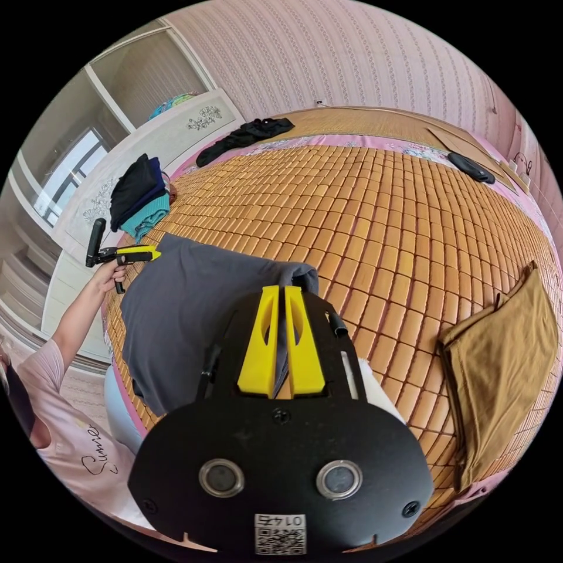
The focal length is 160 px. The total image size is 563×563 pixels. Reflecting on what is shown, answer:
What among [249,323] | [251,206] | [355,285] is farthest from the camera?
[251,206]

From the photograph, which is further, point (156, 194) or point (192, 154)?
point (192, 154)

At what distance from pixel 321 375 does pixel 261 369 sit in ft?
0.082

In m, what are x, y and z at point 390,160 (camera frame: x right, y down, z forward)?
(0.243, -0.288, 0.256)

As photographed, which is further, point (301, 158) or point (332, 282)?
point (301, 158)

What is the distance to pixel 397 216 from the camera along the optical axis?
194 mm

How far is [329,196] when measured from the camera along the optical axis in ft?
0.817

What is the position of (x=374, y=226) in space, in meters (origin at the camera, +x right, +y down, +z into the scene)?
(0.127, -0.085, 0.199)

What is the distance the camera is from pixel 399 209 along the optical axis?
0.198m

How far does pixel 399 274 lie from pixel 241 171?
1.641 ft

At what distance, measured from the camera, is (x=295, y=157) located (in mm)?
359

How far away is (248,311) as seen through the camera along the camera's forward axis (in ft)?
0.300

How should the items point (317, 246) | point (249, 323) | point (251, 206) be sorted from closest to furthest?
point (249, 323) < point (317, 246) < point (251, 206)

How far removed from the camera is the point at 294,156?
363mm

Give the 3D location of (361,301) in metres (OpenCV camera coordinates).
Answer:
(0.085, 0.014, 0.166)

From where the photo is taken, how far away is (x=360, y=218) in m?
0.212

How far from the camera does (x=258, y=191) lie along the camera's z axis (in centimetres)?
32.6

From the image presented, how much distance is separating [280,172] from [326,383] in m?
0.423

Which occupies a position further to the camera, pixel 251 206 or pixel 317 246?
pixel 251 206

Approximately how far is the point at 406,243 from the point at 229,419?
24.4 centimetres

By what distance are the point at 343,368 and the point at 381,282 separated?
5.52 inches

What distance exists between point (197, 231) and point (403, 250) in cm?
40.2

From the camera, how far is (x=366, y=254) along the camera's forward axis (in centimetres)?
18.6
